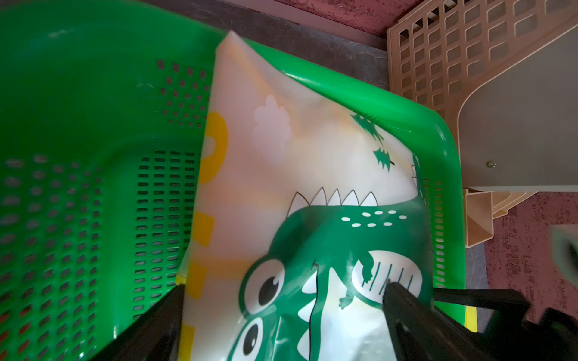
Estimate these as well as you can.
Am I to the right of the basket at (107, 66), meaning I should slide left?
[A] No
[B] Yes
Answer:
B
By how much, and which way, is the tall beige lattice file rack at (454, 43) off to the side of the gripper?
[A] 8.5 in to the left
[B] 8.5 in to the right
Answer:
B
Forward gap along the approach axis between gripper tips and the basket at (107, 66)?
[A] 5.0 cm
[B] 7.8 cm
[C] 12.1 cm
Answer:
A
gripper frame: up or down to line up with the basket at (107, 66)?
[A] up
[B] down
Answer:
A
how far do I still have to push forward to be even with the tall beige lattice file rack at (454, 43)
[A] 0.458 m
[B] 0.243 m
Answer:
B
